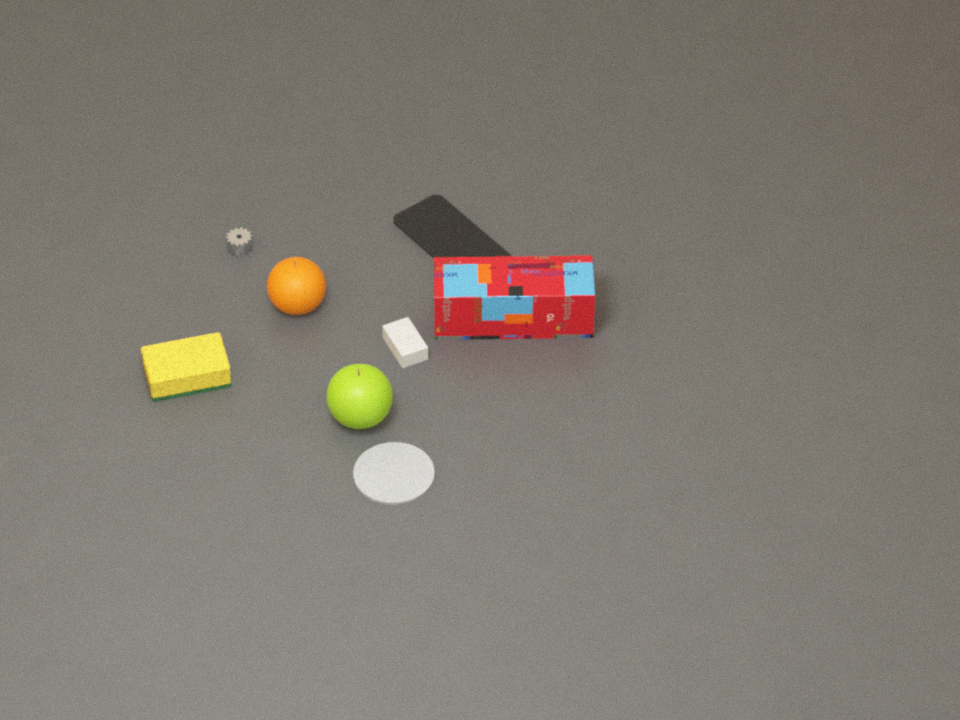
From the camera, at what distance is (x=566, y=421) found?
331.6 cm

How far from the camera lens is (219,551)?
124.92 inches

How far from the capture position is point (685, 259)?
351.2 cm

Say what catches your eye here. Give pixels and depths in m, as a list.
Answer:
- coaster (393, 473): 3.252 m
- box (514, 297): 3.360 m

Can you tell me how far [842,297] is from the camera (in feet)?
11.37

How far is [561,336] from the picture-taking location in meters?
3.41

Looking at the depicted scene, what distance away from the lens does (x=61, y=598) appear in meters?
3.12

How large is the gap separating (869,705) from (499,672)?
0.41 m

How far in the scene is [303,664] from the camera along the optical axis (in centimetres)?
306.0

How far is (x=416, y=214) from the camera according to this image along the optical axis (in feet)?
11.67

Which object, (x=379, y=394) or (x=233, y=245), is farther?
(x=233, y=245)

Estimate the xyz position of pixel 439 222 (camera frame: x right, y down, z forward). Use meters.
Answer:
(-0.052, -0.176, 3.547)

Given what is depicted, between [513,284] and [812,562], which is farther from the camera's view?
[513,284]

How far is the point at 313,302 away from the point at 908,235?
2.530 feet

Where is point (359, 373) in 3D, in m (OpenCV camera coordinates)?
(-0.142, 0.016, 3.265)

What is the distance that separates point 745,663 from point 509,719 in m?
0.27

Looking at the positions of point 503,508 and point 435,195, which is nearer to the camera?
point 503,508

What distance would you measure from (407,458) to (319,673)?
329mm
